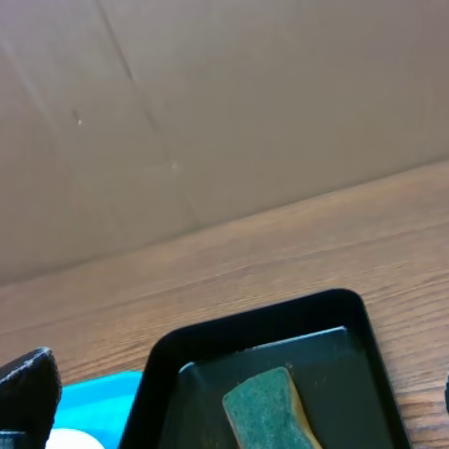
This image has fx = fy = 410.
Using the black tray at (308, 334) as the anchor, which vertical direction in the image is the sponge at (263, 409)? Answer up or down. -> Down.
Left or right: which lateral move takes the gripper toward the black tray at (308, 334)? -> Right.
After the gripper moves 51 mm in its pointing direction, are the fingertips beyond the point level with the sponge at (263, 409)? -> No.
